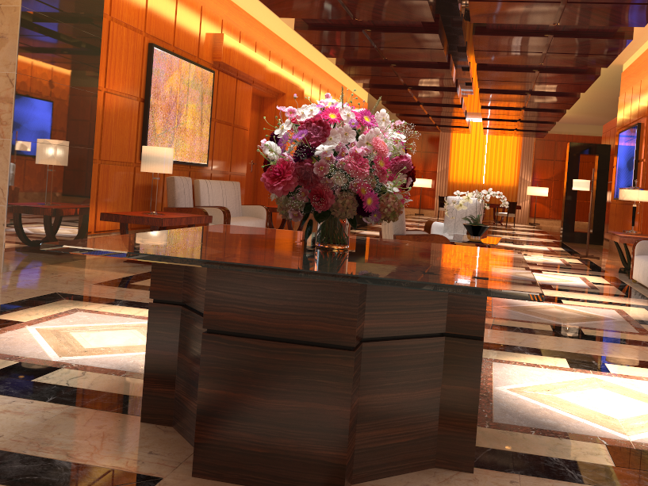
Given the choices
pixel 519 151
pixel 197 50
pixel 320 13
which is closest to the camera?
pixel 320 13

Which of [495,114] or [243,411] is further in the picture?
[495,114]

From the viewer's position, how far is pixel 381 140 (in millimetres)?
2714

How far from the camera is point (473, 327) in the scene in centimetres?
256

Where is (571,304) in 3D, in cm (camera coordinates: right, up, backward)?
(246, -60, -697)

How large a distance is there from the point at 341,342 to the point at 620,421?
178cm

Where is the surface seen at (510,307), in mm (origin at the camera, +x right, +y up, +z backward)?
(1721, -591, -6496)

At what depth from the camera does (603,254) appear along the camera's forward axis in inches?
553

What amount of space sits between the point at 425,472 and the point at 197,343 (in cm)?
96

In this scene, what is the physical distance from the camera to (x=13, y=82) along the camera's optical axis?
6276 mm

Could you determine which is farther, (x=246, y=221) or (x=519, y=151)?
(x=519, y=151)

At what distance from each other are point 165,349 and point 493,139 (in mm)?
27354

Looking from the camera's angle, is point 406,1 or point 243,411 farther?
point 406,1

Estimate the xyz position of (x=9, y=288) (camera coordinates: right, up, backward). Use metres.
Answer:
(-2.47, -0.36, -5.62)

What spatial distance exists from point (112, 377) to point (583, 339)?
11.2 ft

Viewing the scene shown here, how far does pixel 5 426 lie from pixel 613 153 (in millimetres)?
19481

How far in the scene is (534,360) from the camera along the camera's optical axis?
175 inches

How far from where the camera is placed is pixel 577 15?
27.2ft

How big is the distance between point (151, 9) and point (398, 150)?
6.77m

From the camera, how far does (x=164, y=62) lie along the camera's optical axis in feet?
29.3

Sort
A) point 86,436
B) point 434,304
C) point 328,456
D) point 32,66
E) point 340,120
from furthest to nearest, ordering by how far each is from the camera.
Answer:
1. point 32,66
2. point 340,120
3. point 86,436
4. point 434,304
5. point 328,456

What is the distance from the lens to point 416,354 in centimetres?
253

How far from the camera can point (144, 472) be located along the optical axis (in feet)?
7.98
